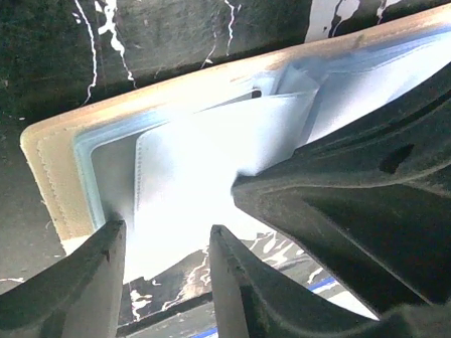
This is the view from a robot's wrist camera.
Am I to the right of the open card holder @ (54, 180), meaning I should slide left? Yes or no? Yes.
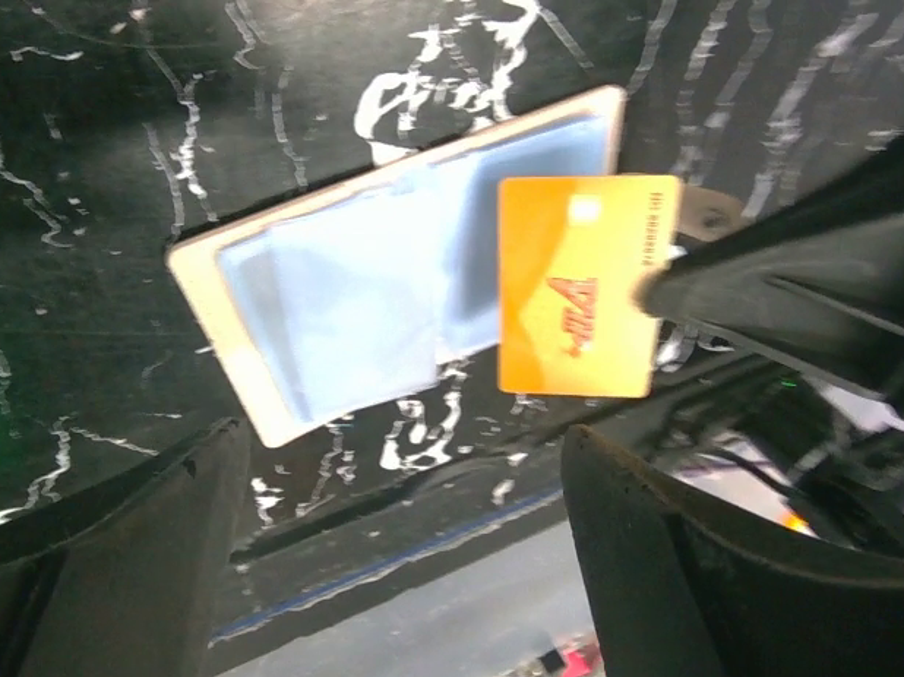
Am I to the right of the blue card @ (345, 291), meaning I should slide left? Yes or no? Yes.
